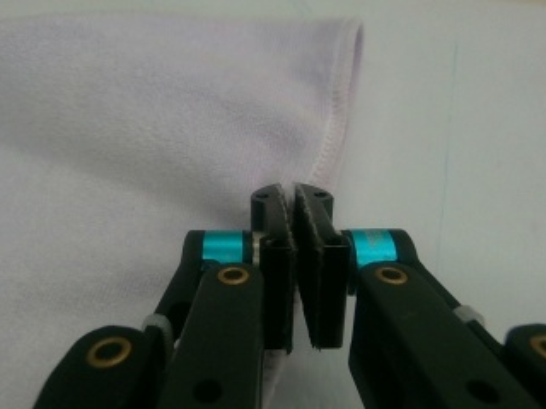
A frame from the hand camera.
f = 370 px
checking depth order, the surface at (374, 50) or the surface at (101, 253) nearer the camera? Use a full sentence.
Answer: Looking at the surface at (374, 50) and the surface at (101, 253), the camera sits closer to the surface at (101, 253).
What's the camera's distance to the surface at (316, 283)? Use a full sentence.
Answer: Relative to the camera, the surface at (316, 283) sits at a depth of 3.1 inches.
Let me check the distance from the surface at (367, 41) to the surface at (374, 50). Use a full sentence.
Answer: The surface at (367, 41) and the surface at (374, 50) sit about 0.3 inches from each other.
